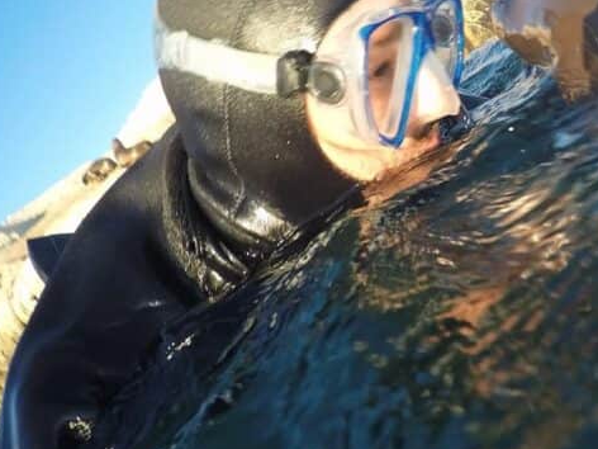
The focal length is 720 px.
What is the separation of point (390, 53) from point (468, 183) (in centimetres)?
96

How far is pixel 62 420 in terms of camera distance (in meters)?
2.92

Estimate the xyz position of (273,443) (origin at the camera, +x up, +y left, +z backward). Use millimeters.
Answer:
(-536, 53, -1874)

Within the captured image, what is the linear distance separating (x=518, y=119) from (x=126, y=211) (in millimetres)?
1985

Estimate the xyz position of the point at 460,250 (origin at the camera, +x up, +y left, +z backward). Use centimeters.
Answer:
(-8, -48, -209)

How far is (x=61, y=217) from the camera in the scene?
22.2 meters

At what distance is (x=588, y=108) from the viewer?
2.59 meters

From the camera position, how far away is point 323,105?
10.5 feet

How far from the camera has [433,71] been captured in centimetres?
328

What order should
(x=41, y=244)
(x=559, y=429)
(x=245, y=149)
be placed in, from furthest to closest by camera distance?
1. (x=41, y=244)
2. (x=245, y=149)
3. (x=559, y=429)

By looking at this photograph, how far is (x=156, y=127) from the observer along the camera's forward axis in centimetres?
3277

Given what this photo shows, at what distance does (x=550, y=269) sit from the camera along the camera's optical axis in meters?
1.67

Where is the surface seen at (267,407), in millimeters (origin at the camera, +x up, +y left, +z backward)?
(-491, 72, -2046)

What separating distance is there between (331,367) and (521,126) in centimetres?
151

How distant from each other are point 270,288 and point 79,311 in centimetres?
86

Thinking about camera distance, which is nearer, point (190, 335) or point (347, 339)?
point (347, 339)

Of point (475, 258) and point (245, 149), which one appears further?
point (245, 149)

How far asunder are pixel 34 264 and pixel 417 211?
3.02m

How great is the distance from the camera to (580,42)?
9.15ft

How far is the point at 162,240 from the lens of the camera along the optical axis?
3.69m

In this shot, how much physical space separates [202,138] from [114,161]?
18946 millimetres

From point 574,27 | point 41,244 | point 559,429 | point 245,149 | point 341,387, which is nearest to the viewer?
point 559,429

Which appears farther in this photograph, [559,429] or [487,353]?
[487,353]
